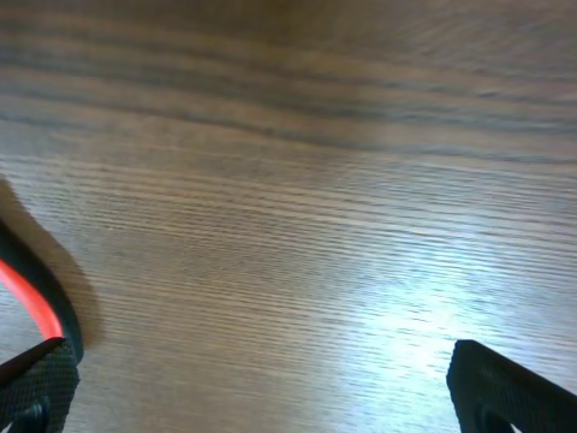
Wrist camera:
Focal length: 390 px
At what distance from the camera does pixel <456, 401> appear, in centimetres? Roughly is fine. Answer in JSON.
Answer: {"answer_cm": 10}
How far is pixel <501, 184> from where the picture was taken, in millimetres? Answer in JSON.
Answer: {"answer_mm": 137}
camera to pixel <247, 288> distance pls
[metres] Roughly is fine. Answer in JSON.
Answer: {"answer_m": 0.15}
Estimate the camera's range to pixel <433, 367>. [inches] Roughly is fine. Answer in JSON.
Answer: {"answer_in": 7}
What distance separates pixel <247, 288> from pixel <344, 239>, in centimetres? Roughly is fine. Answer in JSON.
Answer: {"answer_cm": 4}
